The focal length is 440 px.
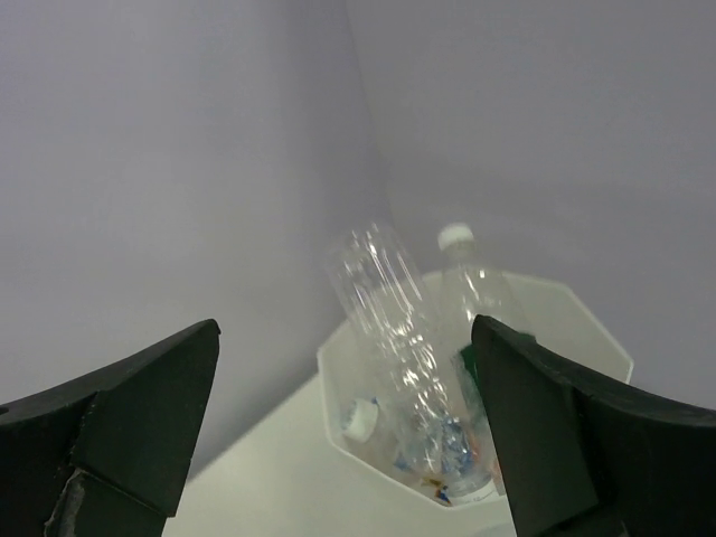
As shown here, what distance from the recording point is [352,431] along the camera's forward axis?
31.2 cm

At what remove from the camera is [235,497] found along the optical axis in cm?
57.6

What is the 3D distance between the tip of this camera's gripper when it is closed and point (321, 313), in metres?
0.582

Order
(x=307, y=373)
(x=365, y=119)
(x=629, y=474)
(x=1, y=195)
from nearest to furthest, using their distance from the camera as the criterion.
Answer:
(x=629, y=474), (x=1, y=195), (x=365, y=119), (x=307, y=373)

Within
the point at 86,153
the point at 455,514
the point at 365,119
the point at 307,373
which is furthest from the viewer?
the point at 307,373

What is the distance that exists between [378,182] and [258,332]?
301 millimetres

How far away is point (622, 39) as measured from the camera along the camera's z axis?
380 mm

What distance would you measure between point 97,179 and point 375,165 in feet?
1.282

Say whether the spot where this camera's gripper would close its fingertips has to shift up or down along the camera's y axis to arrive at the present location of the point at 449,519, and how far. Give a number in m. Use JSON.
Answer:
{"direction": "down", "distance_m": 0.119}

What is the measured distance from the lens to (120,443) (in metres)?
0.089

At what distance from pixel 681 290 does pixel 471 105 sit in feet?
1.008

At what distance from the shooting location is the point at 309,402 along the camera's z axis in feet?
2.221

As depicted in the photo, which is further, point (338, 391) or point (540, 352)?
point (338, 391)

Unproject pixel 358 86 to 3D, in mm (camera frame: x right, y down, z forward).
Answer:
(-2, -264, 628)

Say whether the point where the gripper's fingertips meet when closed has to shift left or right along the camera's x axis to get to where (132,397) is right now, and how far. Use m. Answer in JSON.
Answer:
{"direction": "left", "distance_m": 0.044}

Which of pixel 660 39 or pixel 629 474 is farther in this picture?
pixel 660 39

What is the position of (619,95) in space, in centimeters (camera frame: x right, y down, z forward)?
(24.0, -16.3, 40.5)

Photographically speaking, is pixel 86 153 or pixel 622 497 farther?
pixel 86 153

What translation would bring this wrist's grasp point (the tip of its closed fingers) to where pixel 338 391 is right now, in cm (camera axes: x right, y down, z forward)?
(-1.1, 7.1, 18.5)

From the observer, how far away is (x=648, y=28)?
1.188 feet

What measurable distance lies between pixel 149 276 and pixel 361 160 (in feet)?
1.132

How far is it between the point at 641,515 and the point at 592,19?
44.7 centimetres

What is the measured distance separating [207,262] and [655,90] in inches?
20.06

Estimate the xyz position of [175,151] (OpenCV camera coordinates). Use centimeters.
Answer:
(-20.8, -13.5, 49.4)

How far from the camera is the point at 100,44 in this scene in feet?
1.365

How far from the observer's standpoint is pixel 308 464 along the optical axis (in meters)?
0.592

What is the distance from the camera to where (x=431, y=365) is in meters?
0.392
